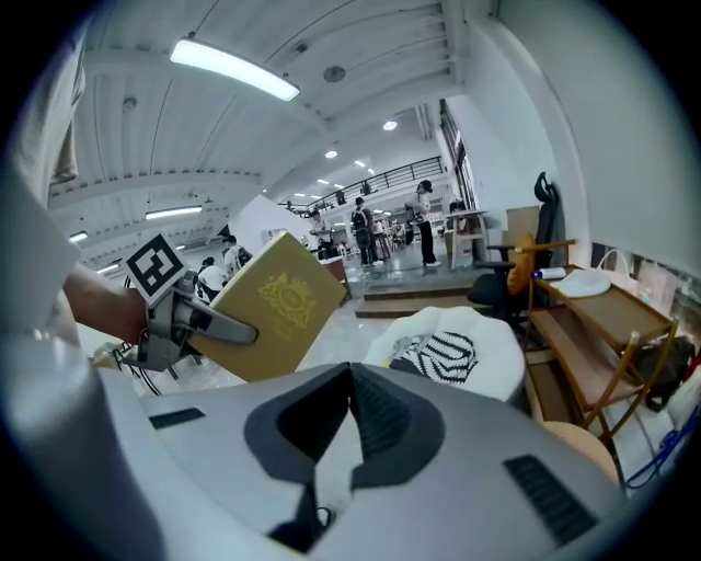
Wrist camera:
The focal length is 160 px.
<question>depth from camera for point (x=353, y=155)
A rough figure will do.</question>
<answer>5.4 m</answer>
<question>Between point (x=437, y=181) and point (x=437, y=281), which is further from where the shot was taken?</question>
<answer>Point (x=437, y=181)</answer>
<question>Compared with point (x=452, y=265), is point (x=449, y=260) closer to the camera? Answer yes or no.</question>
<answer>No</answer>
